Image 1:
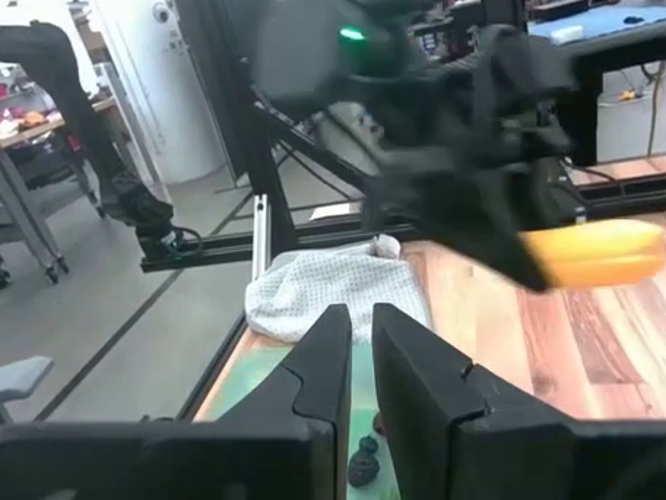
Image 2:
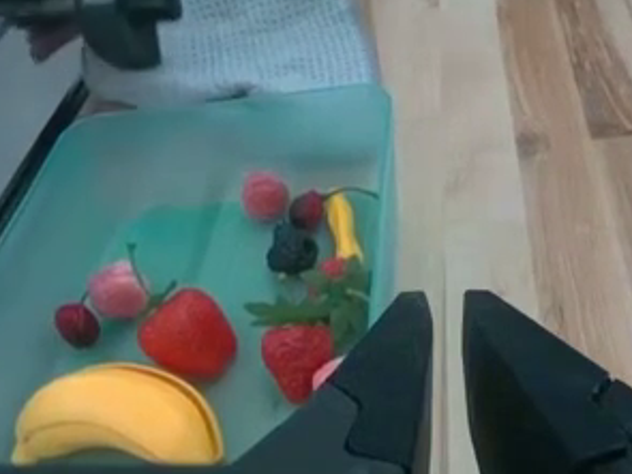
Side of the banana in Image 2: left.
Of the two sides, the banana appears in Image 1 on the right.
